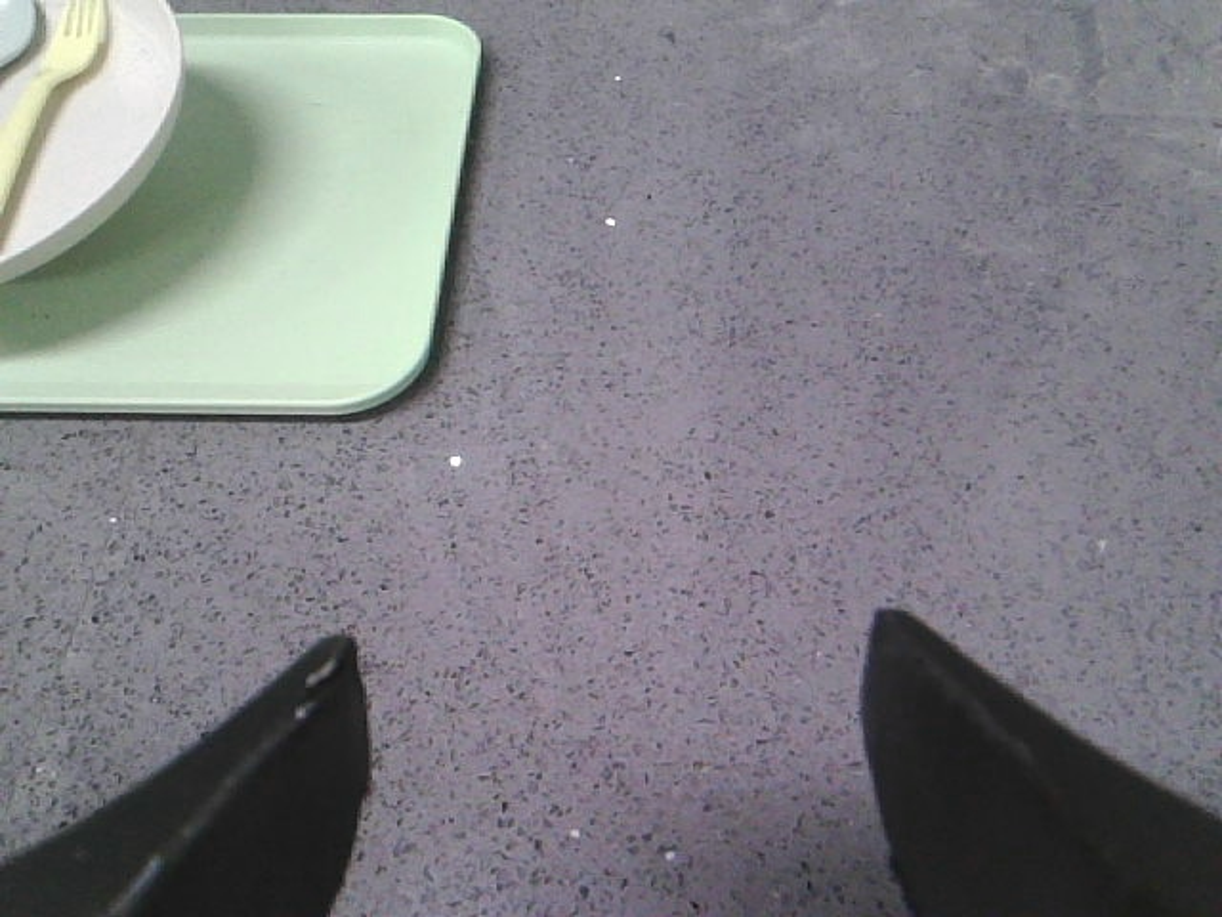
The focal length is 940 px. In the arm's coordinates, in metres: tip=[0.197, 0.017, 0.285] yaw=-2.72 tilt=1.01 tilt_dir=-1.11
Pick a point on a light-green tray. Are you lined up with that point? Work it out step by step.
Light-green tray: pixel (264, 281)
Where the gripper would land if lowered vertically: below the picture
Offset right in the picture ≈ -0.163 m
Offset up in the picture ≈ 0.255 m
Picture right, in the arm's axes = (cos(yaw), sin(yaw)) = (cos(-2.72), sin(-2.72)) = (-0.912, -0.409)
Picture up, in the arm's axes = (-sin(yaw), cos(yaw)) = (0.409, -0.912)
Move = offset right × picture right + offset up × picture up = -0.163 × (-0.912, -0.409) + 0.255 × (0.409, -0.912) = (0.253, -0.166) m
New position = tip + move = (0.197, 0.017) + (0.253, -0.166) = (0.450, -0.149) m
Length of the move = √(0.253² + (-0.166)²) = 0.303 m
Lined up (within 0.02 m)? 0.303 ≥ 0.02, so no
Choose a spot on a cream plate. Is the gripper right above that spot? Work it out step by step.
Cream plate: pixel (107, 123)
Where the gripper would land if lowered vertically: below the picture
Offset right in the picture ≈ -0.219 m
Offset up in the picture ≈ 0.300 m
Picture right, in the arm's axes = (cos(yaw), sin(yaw)) = (cos(-2.72), sin(-2.72)) = (-0.912, -0.409)
Picture up, in the arm's axes = (-sin(yaw), cos(yaw)) = (0.409, -0.912)
Move = offset right × picture right + offset up × picture up = -0.219 × (-0.912, -0.409) + 0.300 × (0.409, -0.912) = (0.322, -0.184) m
New position = tip + move = (0.197, 0.017) + (0.322, -0.184) = (0.519, -0.167) m
Length of the move = √(0.322² + (-0.184)²) = 0.371 m
Lined up (within 0.02 m)? 0.371 ≥ 0.02, so no
